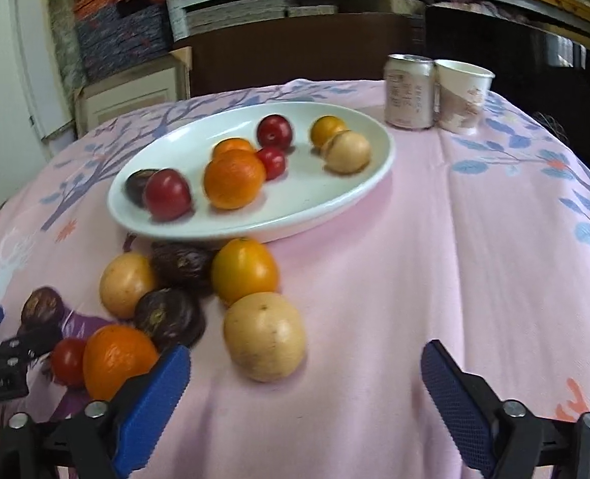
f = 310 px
How far away does the point at 124,291 sit from the point where this was shot? I need it in cm.
16.6 cm

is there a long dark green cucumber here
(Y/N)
N

